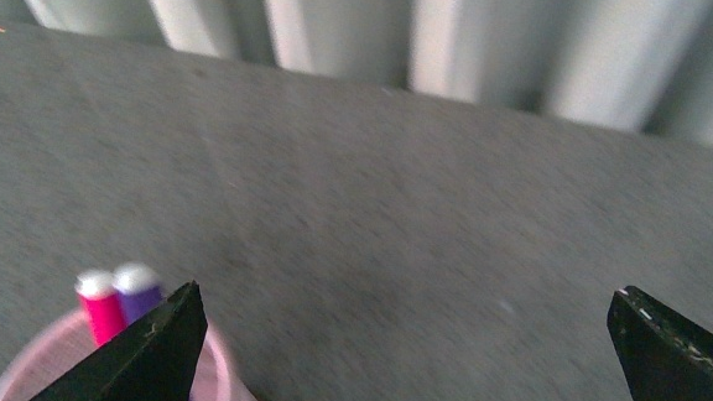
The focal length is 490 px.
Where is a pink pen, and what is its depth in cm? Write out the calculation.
Pixel: (97, 292)
Endpoints: (85, 311), (118, 299)
Size in the image = sqrt((118 - 85)**2 + (311 - 299)**2) = 35 px
Real size ~ 1.4 cm
Distance from the camera = focal length * real size / size in the image = 490 * 1.4 / 35 = 19.6 cm
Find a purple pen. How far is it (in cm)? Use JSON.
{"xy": [138, 286], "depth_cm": 18.5}
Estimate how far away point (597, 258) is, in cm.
32.4
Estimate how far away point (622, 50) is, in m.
0.345
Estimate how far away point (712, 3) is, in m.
0.323
